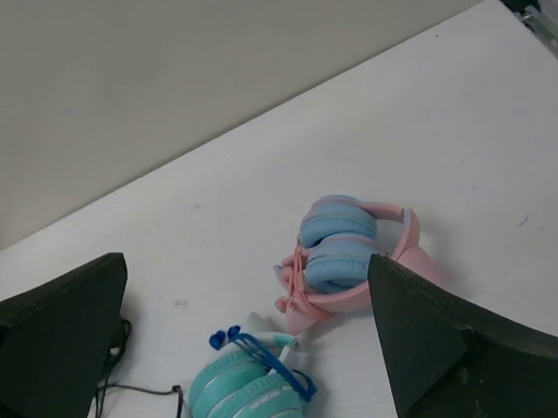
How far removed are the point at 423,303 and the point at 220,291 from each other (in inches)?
19.35

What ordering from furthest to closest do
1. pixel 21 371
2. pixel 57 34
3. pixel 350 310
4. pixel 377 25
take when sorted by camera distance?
pixel 377 25 → pixel 57 34 → pixel 350 310 → pixel 21 371

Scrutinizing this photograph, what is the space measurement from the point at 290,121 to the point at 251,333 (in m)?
0.364

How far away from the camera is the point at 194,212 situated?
68.6 centimetres

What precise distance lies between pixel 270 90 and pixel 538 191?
0.427 metres

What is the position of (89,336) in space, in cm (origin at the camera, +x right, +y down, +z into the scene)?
(-5.3, 3.6, 11.7)

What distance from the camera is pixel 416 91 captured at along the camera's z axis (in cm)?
59.6

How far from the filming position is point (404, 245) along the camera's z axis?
41.1 cm

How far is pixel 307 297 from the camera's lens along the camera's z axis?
44.1 cm

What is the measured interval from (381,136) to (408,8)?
8.20 inches

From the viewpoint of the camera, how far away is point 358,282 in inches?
16.64

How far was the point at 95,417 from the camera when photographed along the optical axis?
55.5 cm

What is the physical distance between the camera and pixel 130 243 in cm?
72.4

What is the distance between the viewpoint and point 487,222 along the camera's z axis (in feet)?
1.472

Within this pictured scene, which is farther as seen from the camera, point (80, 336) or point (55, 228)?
point (55, 228)

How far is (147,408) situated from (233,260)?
21.6 centimetres

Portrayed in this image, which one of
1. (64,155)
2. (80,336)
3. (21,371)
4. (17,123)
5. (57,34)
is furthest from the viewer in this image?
(64,155)

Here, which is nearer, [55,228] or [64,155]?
[64,155]

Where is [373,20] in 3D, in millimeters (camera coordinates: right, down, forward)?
(139, -280, 636)

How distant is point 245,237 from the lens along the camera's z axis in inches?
23.69

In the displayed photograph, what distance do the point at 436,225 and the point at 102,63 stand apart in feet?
1.712

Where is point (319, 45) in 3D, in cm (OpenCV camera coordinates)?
(6.2, -25.1, 65.7)

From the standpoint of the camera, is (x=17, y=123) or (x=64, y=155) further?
(x=64, y=155)
